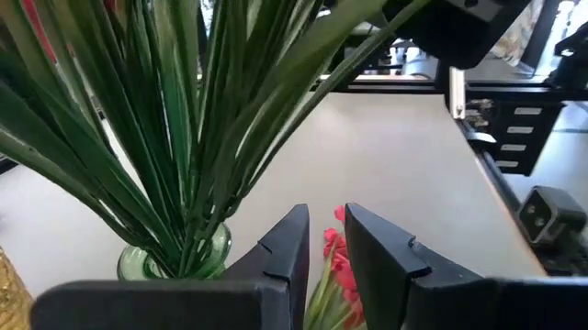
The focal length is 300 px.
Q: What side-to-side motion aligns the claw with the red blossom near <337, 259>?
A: Right: 2.7 cm
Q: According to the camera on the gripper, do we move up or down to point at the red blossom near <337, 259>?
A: Down
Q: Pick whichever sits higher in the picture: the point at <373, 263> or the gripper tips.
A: The gripper tips
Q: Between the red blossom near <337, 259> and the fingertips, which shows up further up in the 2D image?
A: The fingertips
